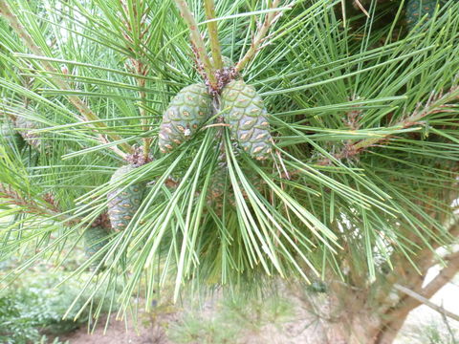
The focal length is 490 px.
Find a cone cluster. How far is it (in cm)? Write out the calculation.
Position in the image: (231, 110)
Edges: (163, 114), (267, 118)
Apparent span = sqrt((267 - 163)^2 + (118 - 114)^2) = 104 px
Physical span ≈ 6.7 cm
Depth = focal length * physical span / apparent span = 490 * 6.7 / 104 = 31.6 cm
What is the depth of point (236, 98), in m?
0.312
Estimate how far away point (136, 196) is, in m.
0.391
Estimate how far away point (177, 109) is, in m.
0.320
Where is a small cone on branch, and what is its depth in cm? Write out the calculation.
Position in the image: (247, 118)
Edges: (231, 81), (263, 159)
Apparent span = sqrt((263 - 231)^2 + (159 - 81)^2) = 84 px
Physical span ≈ 5.3 cm
Depth = focal length * physical span / apparent span = 490 * 5.3 / 84 = 30.9 cm
